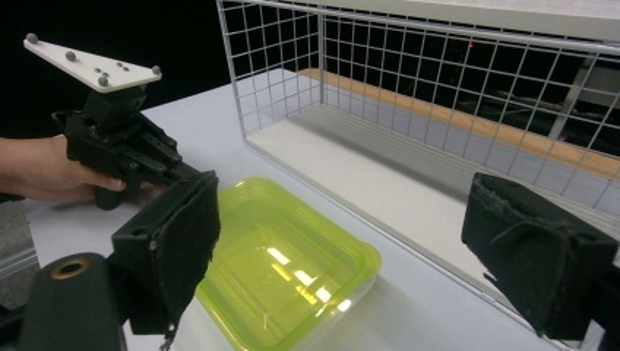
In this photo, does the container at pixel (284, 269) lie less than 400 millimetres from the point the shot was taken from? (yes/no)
yes

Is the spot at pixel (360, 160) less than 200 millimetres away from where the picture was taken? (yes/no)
no

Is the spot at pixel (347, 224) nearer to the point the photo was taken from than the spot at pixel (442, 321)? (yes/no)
no

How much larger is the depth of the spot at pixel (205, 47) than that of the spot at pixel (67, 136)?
~538 millimetres

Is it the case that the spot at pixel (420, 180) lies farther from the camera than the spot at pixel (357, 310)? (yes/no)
yes

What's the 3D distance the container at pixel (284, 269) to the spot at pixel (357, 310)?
~70 millimetres

